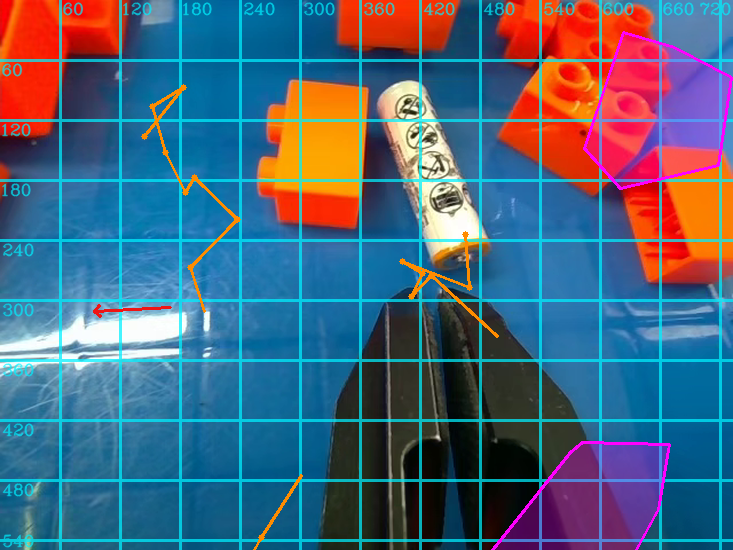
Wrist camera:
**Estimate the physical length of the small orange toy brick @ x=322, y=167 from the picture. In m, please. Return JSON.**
{"estimate_m": 0.038}

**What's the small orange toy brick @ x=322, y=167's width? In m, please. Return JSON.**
{"estimate_m": 0.021}

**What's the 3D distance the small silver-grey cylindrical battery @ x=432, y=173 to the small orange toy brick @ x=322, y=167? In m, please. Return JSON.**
{"estimate_m": 0.029}

